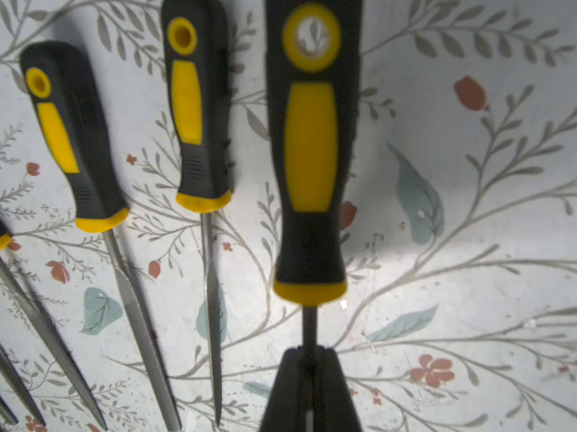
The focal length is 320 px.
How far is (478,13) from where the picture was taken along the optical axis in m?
0.075

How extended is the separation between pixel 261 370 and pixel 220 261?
0.054 meters

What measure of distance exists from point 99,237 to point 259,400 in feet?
0.335

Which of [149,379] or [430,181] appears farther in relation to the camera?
[149,379]

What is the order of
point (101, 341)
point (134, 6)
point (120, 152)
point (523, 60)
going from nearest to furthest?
point (523, 60), point (134, 6), point (120, 152), point (101, 341)

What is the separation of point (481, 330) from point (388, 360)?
37 millimetres

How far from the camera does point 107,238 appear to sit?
0.135m

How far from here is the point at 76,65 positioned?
0.109m

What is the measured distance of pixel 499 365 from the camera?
11.6cm

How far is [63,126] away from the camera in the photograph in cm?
11.0

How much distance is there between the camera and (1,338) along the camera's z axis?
7.85 inches

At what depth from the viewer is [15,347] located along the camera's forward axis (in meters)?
0.199

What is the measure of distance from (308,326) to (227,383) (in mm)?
88

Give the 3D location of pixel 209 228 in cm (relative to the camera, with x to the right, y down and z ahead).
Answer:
(-2.9, 0.4, 12.0)

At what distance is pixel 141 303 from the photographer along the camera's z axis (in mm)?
156

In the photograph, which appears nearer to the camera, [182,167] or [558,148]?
[558,148]

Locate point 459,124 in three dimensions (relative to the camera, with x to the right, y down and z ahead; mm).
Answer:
(50, -25, 87)

